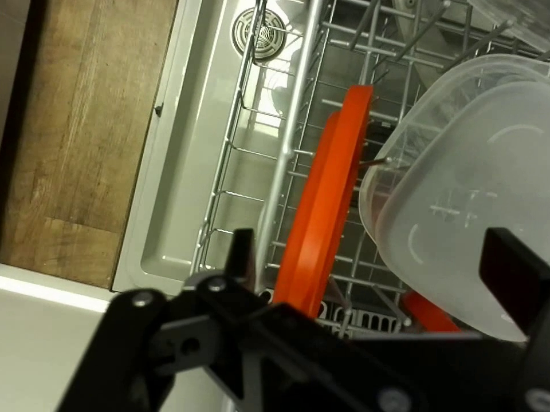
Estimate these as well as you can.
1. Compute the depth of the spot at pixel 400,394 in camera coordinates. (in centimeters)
6.9 cm
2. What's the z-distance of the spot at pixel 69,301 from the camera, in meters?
0.776 m
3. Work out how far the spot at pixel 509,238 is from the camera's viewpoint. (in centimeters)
14.1 cm
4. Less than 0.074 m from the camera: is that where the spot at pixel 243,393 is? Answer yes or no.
No
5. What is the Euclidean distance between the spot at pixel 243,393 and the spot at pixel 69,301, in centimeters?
77.4 cm
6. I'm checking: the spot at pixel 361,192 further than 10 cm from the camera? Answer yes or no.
Yes
